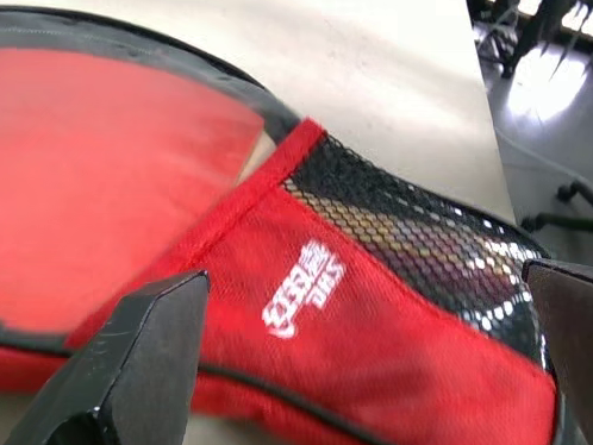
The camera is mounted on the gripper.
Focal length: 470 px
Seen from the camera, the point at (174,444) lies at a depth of 3.2 inches.
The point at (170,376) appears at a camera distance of 3.2 inches.
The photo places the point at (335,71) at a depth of 11.3 inches.
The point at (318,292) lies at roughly 5.6 inches from the camera.
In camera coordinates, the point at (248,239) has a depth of 5.9 inches.
